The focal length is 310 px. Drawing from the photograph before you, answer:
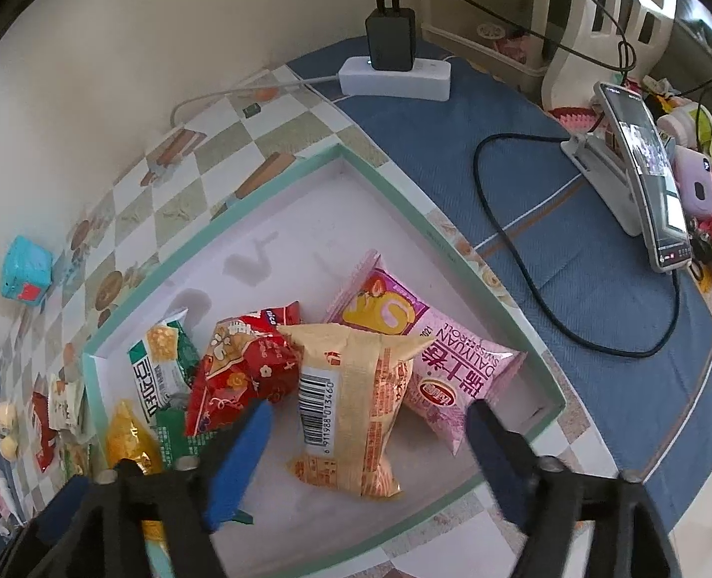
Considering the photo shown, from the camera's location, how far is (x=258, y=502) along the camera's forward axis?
15.4 centimetres

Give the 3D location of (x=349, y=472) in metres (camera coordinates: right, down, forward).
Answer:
(-0.004, 0.079, 0.117)

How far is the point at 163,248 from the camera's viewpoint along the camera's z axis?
25.0 centimetres

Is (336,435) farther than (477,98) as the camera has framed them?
No

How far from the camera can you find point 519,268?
185mm

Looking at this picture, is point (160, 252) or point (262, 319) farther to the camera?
point (160, 252)

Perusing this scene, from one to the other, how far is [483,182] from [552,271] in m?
0.086

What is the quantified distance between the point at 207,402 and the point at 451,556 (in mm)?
169

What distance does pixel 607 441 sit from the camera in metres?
0.131

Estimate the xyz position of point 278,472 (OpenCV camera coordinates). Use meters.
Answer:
(-0.049, 0.111, 0.160)

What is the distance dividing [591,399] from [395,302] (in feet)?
0.475

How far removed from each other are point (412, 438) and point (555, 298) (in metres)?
0.130

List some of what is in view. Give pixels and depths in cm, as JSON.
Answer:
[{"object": "black charger", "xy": [393, 64], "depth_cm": 24.5}, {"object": "pink pack", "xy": [439, 371], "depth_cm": 13.5}, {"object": "stand", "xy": [608, 184], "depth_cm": 19.2}, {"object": "barcode", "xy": [317, 409], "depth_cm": 11.4}, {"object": "red pack", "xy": [240, 371], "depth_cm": 15.1}]

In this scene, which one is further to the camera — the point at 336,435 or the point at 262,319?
the point at 262,319

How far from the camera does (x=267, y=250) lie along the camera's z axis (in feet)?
0.728

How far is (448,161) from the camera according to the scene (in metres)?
0.229

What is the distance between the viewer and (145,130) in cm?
31.6

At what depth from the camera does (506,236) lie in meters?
0.192
